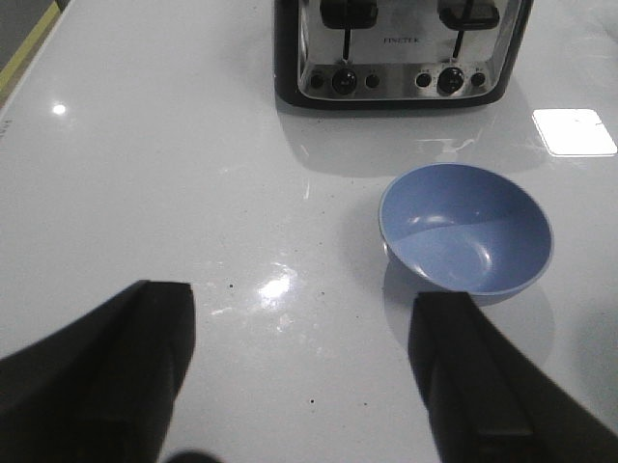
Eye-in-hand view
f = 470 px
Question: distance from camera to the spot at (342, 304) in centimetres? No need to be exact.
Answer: About 39 centimetres.

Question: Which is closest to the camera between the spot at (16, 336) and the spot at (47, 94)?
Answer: The spot at (16, 336).

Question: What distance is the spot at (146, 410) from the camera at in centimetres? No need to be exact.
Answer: About 8 centimetres.

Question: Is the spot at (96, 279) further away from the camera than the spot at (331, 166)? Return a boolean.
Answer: False

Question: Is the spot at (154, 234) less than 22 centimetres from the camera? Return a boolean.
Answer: False

